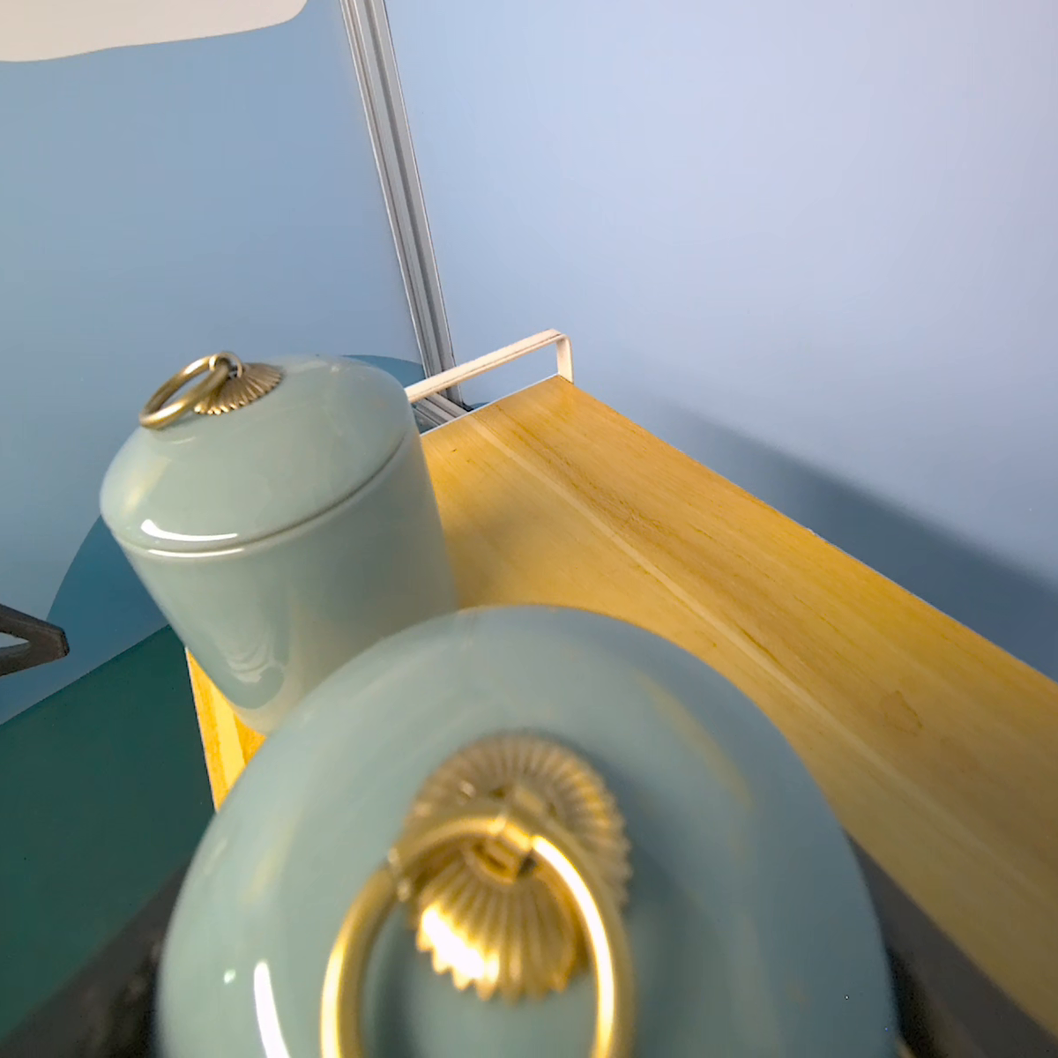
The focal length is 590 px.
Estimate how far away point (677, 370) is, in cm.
45.1
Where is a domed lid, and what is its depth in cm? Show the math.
Location: (253, 450)
Endpoints: (100, 495), (401, 388)
Size in pixels = √((401 − 100)² + (495 − 388)²) = 319 px
Real size ≈ 7.1 cm
Depth = focal length × real size ÷ size in pixels = 590 × 7.1 ÷ 319 = 13.1 cm
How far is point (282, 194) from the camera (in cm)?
59.2
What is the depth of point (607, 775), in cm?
6.2
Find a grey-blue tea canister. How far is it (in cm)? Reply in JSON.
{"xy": [524, 850], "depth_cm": 5.5}
